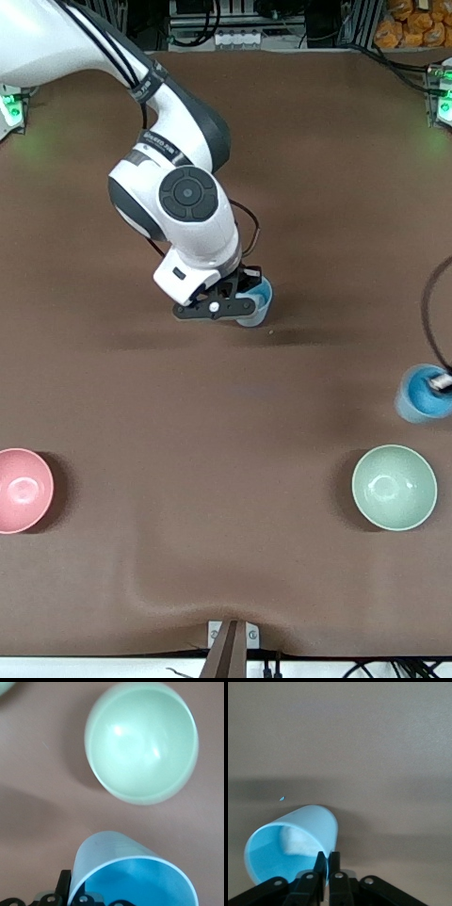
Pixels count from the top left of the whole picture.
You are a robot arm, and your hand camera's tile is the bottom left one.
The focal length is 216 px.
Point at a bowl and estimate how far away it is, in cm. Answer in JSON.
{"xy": [141, 740], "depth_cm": 28.6}
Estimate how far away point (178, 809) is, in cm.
32.7
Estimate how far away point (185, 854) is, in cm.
34.1
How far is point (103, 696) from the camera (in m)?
0.28
